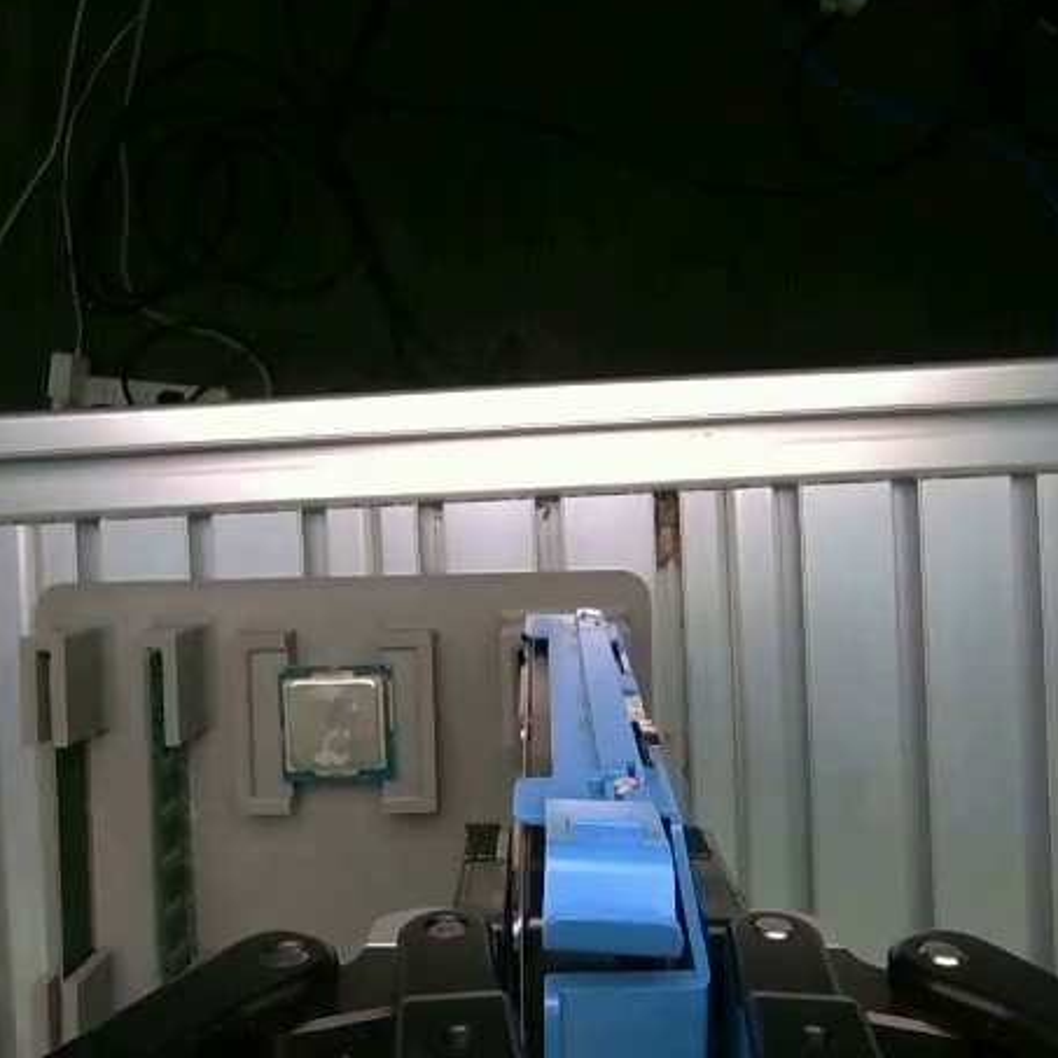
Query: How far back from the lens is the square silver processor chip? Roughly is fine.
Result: 30 cm
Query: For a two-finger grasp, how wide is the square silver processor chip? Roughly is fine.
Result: 3 cm
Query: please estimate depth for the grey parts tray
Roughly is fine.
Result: 31 cm
